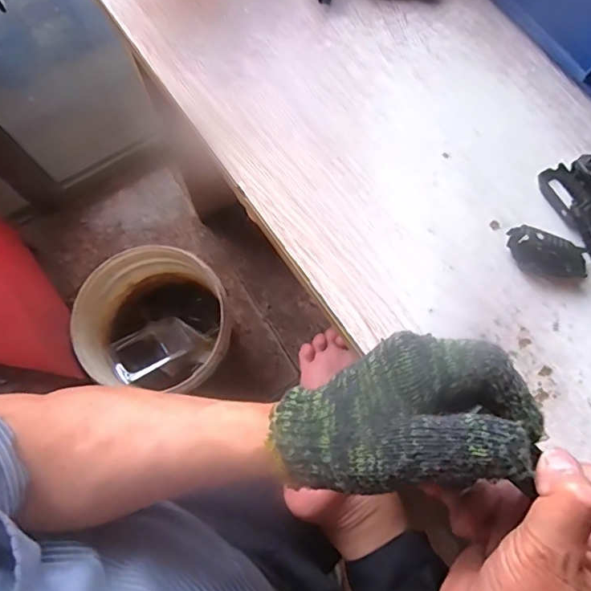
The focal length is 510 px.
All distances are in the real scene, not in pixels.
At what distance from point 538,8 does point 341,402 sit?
346 mm

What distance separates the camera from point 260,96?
0.399 metres

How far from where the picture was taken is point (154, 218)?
1.170 m

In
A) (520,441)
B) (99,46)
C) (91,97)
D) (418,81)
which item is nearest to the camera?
(520,441)

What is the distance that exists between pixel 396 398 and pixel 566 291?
0.184 m

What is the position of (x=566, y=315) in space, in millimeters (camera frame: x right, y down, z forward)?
(191, 13, 363)

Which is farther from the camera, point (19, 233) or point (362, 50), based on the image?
point (19, 233)

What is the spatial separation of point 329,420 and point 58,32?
111.1cm

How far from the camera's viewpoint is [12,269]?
1.029 m

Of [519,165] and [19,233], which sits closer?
[519,165]

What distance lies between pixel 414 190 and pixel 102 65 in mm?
1041

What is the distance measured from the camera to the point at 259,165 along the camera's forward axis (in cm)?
38.4

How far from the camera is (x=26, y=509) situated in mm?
333

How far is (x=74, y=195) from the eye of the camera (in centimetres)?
115.6

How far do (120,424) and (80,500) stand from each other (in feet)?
0.171

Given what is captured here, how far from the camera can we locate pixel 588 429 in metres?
0.348

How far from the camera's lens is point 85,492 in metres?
0.328

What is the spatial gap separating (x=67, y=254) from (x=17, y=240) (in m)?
0.110

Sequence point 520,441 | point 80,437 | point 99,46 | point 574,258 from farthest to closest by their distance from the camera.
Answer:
point 99,46
point 574,258
point 80,437
point 520,441

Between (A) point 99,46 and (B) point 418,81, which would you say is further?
(A) point 99,46

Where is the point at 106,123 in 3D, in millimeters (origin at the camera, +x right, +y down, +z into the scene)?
(-486, -443, 1290)

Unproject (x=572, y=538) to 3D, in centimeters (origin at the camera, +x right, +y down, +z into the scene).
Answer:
(12.3, 10.8, 23.6)

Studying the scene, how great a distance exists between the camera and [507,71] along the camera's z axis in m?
0.405
